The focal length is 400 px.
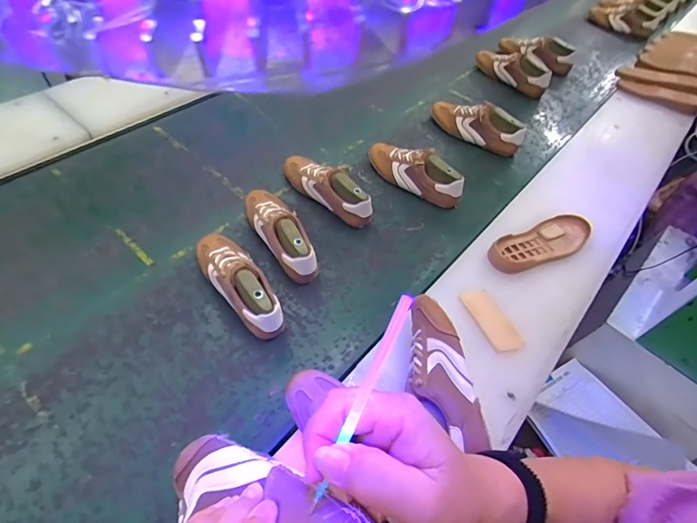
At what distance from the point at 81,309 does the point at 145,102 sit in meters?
0.612

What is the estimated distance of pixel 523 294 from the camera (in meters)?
0.776

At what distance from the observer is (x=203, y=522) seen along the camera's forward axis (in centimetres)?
21.6

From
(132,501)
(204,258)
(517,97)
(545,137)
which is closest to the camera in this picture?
(132,501)

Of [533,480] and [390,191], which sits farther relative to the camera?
[390,191]

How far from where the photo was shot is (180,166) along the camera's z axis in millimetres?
1000

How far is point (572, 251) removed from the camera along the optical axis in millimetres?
829

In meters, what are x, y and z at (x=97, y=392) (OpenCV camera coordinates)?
(-0.398, 0.208, 0.633)

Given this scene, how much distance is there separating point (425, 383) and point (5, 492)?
0.594 m

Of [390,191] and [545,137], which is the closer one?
[390,191]

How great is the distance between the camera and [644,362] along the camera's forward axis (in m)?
0.857

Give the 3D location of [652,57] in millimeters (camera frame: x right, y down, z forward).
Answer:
(1304, -876, 1715)

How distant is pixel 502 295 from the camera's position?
30.64 inches

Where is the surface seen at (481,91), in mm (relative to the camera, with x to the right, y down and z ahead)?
(470, -600, 1414)

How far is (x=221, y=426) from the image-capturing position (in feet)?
2.012

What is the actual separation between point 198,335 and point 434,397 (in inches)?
16.74

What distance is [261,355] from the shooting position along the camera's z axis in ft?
2.303

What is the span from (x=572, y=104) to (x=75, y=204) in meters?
1.543

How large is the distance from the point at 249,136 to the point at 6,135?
0.549m

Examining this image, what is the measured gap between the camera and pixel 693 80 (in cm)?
127.1

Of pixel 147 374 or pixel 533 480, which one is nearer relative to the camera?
pixel 533 480

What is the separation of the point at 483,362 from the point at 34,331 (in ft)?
2.510

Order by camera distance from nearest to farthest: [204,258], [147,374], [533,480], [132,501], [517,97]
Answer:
[533,480]
[132,501]
[147,374]
[204,258]
[517,97]
